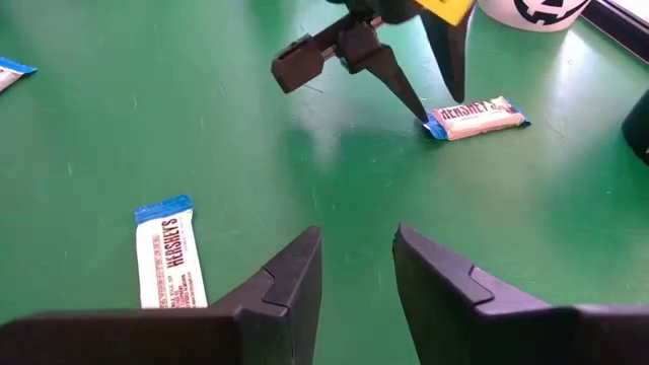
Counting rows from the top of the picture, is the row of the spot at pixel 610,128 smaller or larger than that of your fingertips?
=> smaller
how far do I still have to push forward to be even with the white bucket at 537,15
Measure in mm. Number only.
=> 294
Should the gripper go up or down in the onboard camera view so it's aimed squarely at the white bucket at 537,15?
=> up
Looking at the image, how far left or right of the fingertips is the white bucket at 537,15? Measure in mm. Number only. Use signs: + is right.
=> 210
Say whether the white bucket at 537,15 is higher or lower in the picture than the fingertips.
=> higher
